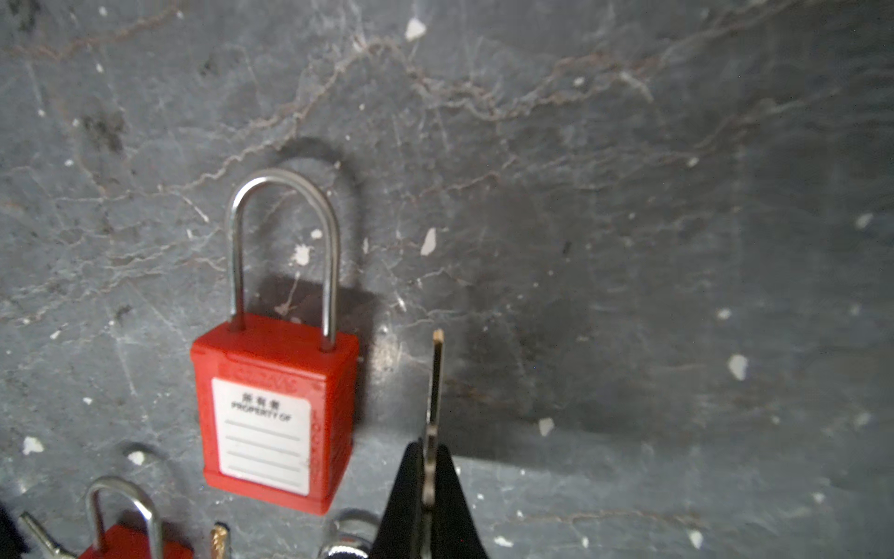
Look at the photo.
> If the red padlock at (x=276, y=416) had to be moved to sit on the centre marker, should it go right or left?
right
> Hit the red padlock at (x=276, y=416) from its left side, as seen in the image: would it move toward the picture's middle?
yes
